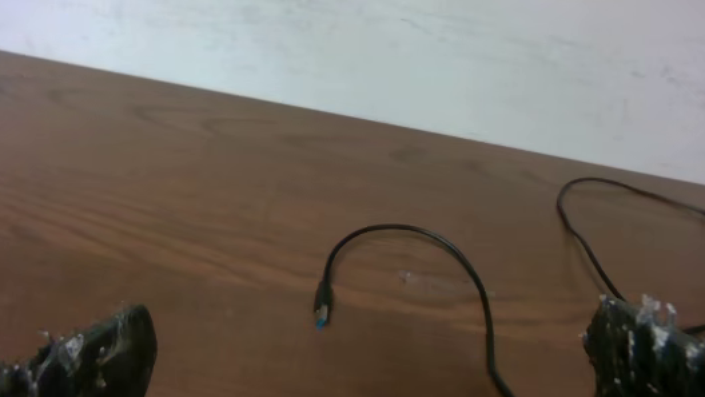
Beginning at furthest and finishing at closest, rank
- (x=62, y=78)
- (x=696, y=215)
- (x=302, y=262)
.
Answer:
1. (x=62, y=78)
2. (x=696, y=215)
3. (x=302, y=262)

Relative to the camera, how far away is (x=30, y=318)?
0.911 feet

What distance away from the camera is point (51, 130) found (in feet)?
1.540

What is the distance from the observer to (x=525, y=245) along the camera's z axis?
16.27 inches

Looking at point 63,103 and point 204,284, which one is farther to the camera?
point 63,103

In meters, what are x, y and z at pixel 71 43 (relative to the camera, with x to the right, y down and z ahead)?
(-0.403, -0.222, 0.621)

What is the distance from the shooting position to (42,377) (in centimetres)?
6.7

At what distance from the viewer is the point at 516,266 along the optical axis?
0.386m

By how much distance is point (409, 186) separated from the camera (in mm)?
474

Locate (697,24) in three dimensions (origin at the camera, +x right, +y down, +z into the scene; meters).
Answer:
(0.412, -0.207, 0.496)

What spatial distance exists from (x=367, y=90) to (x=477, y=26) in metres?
0.163

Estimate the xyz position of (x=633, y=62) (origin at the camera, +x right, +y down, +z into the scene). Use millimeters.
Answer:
(354, -171, 527)

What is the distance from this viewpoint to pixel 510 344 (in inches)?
12.24

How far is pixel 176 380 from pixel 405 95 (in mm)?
449

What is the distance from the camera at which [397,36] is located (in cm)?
55.2

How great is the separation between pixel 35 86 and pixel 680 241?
0.790 meters

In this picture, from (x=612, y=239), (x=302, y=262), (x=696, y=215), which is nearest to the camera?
(x=302, y=262)

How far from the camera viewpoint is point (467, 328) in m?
0.319

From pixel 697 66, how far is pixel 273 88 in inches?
21.62

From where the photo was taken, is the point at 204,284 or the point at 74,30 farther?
the point at 74,30

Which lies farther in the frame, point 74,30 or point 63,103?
point 74,30

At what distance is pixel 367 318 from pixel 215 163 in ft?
0.805

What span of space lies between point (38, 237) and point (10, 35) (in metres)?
0.471
